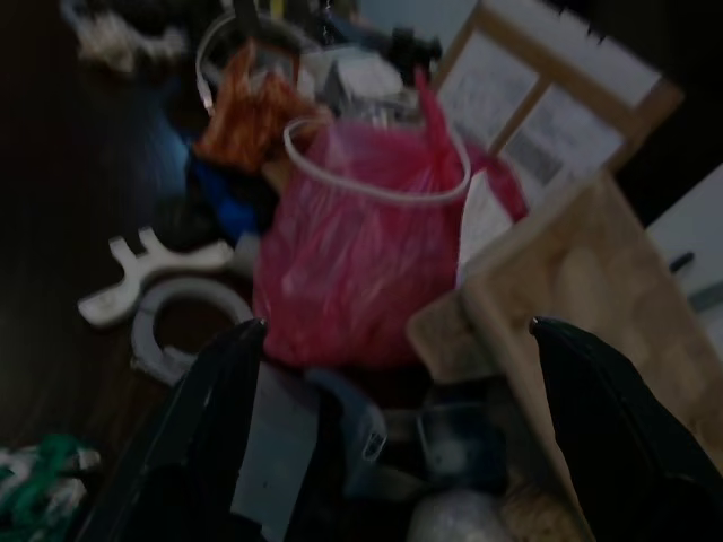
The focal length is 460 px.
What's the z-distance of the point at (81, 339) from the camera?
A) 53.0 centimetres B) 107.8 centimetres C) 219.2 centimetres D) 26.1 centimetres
D)
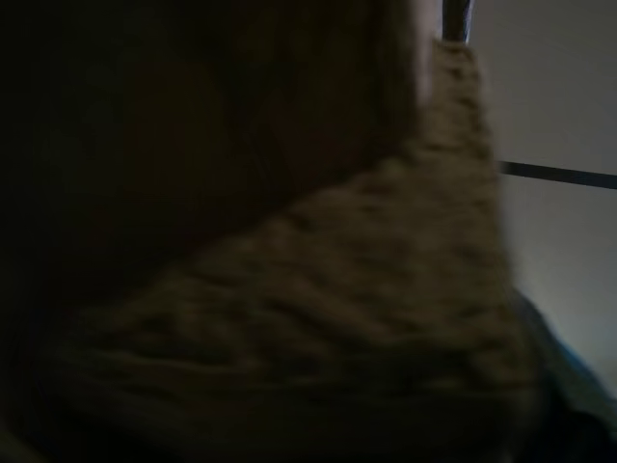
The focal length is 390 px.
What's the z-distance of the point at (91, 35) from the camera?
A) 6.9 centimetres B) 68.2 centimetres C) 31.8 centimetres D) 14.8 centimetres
A)
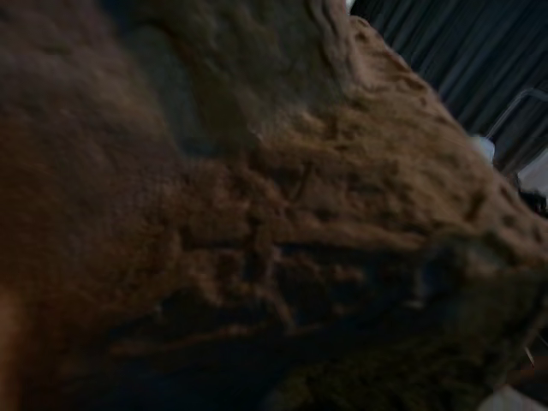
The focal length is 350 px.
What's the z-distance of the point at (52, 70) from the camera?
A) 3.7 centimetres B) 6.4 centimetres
B)
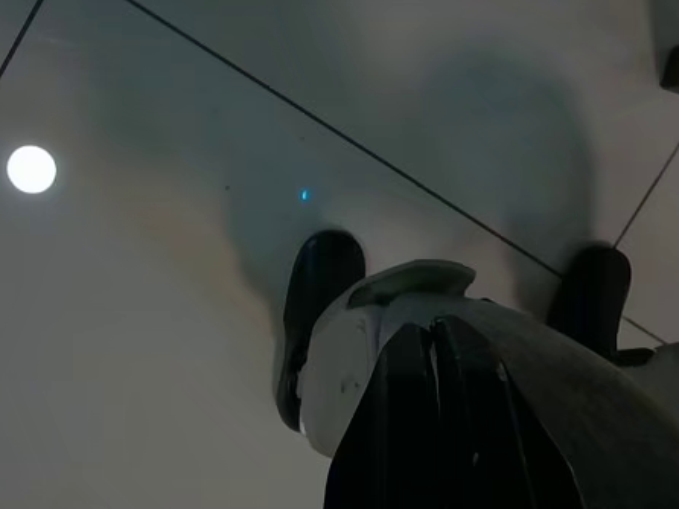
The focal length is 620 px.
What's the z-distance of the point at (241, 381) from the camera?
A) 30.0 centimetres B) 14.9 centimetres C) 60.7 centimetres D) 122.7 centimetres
C)
